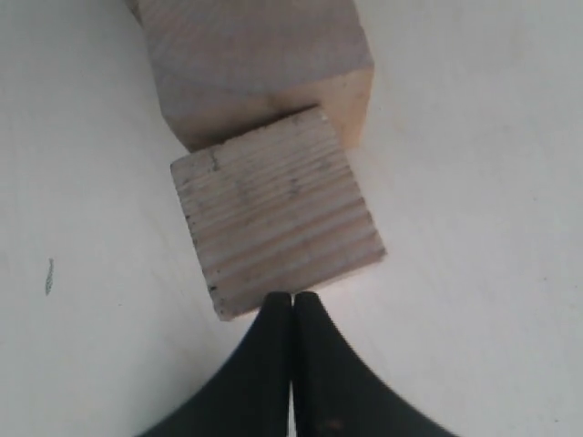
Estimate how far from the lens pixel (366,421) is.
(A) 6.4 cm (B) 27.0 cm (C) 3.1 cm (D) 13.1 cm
A

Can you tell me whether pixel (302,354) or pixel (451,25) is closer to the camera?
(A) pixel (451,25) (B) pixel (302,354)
B

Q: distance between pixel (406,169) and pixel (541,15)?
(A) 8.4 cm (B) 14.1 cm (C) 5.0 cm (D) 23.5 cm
A

